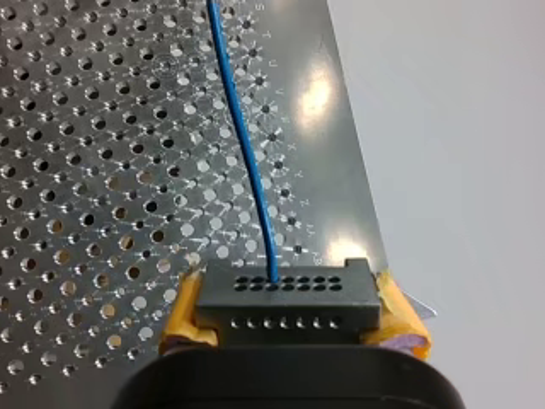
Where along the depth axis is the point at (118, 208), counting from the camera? 34 centimetres
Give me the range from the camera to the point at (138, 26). 35 centimetres
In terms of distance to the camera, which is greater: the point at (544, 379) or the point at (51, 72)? the point at (544, 379)
